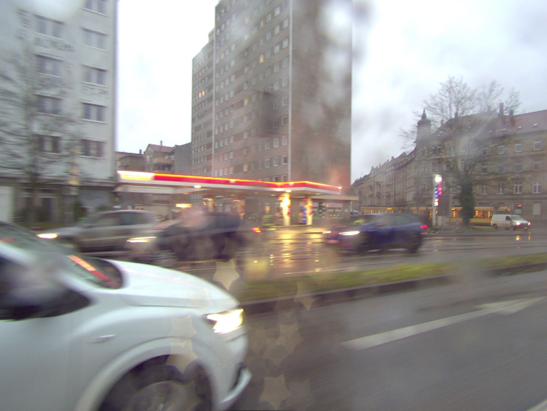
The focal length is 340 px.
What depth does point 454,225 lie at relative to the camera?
33391 mm

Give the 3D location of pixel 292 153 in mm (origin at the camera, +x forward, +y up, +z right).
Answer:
(48693, 7136, 2741)

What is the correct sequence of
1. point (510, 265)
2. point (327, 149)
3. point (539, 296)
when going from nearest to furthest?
1. point (539, 296)
2. point (510, 265)
3. point (327, 149)

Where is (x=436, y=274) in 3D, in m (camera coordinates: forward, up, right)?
(7.49, -1.44, 3.54)

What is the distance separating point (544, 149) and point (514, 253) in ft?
210

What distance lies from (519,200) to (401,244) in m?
62.0

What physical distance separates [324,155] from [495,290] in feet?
152

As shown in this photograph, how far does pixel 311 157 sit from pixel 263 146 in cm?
4581

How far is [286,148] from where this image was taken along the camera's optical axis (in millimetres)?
48870

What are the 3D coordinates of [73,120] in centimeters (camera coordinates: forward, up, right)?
(2503, 622, -1524)

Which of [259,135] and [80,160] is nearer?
[259,135]

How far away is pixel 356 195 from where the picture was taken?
5606cm

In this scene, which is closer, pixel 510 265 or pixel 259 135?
pixel 259 135

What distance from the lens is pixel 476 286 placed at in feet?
23.7

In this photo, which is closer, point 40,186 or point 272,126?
point 272,126

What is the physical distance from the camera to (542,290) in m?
6.68

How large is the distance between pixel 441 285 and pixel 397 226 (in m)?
6.68

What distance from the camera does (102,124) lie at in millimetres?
26338

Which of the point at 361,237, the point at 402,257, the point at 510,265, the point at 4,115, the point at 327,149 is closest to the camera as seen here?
the point at 402,257

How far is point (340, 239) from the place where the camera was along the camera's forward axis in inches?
515

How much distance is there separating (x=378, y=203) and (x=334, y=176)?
22341 millimetres

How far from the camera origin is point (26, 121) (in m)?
19.0

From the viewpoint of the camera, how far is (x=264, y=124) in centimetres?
572
